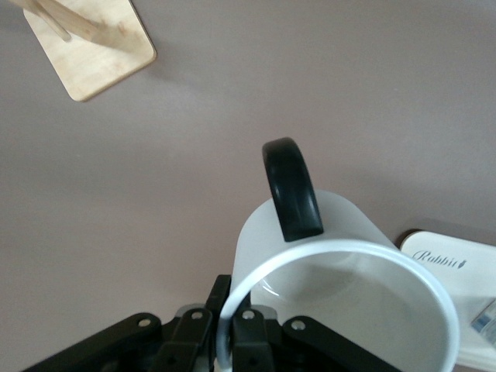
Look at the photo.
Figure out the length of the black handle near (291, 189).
4.2cm.
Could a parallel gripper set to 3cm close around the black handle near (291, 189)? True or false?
True.
